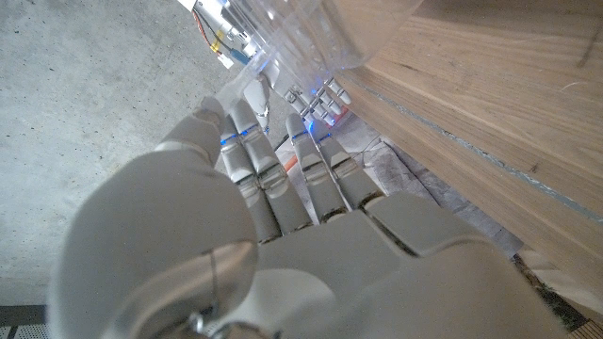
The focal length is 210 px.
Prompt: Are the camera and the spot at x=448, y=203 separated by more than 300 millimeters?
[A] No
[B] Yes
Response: [B] Yes

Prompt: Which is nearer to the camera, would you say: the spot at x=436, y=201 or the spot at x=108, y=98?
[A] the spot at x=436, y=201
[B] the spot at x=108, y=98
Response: [A] the spot at x=436, y=201

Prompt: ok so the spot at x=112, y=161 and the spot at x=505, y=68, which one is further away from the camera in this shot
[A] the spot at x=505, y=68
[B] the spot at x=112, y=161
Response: [B] the spot at x=112, y=161

